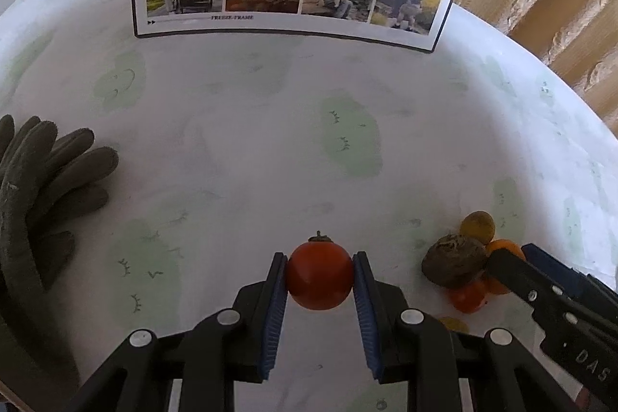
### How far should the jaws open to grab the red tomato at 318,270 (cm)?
2.8 cm.

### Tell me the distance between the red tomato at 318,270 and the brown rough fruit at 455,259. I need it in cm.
9.4 cm.

